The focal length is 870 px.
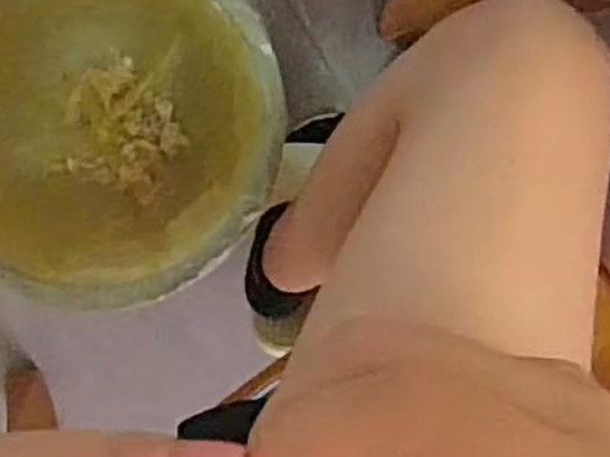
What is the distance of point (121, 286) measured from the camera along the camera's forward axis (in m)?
0.611

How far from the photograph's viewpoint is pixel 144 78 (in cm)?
84.0

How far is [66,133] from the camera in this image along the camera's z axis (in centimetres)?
85.4

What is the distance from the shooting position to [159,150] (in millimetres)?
840

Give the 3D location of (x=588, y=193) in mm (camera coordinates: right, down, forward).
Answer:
(138, -19, 441)

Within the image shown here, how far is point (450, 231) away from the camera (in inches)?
16.83

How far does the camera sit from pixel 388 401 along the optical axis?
15.0 cm

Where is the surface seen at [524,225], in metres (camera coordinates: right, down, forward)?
(0.103, -0.003, 0.424)

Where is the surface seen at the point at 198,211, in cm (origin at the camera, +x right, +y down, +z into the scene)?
(-8.0, -1.4, 64.1)

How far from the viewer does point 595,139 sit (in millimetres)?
441

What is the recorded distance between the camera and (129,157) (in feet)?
2.704

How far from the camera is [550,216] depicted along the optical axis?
0.427 metres
